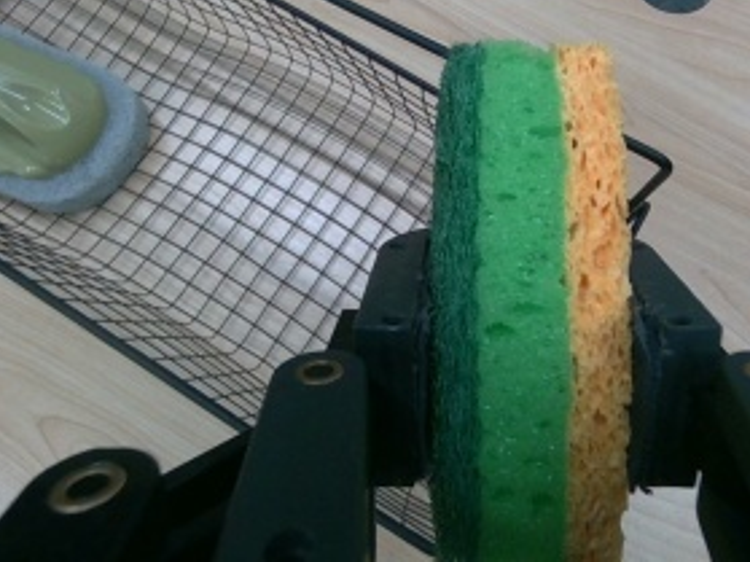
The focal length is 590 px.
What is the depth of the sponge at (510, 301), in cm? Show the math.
Actual span ≈ 2.5 cm
Endpoints: (434, 301), (627, 301)
Span in the image = 627 − 434 = 193 px
Distance from the camera = focal length × actual span / span in the image = 590 × 2.5 / 193 = 7.6 cm
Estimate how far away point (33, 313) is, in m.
0.282
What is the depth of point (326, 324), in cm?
28.2
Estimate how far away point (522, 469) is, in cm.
7.1
